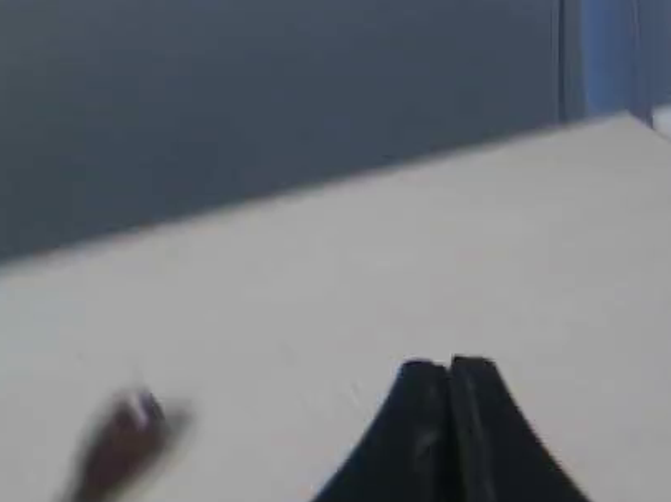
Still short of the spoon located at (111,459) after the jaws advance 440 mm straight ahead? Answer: no
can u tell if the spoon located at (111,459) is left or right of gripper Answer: left
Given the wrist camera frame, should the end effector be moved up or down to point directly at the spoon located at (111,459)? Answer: down
